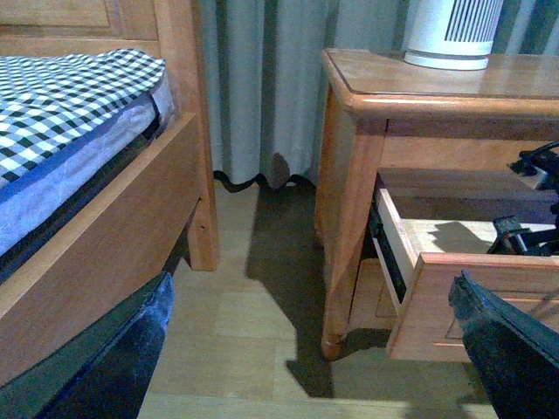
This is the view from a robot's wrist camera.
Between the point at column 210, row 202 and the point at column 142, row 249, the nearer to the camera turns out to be the point at column 142, row 249.
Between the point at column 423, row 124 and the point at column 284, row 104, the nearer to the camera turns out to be the point at column 423, row 124.
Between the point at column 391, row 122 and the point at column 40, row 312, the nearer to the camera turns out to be the point at column 40, row 312.
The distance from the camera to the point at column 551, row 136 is 39.3 cm.
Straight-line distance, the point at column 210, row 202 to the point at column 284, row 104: 43.6 cm.
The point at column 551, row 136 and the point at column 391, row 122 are 18.5 cm apart.
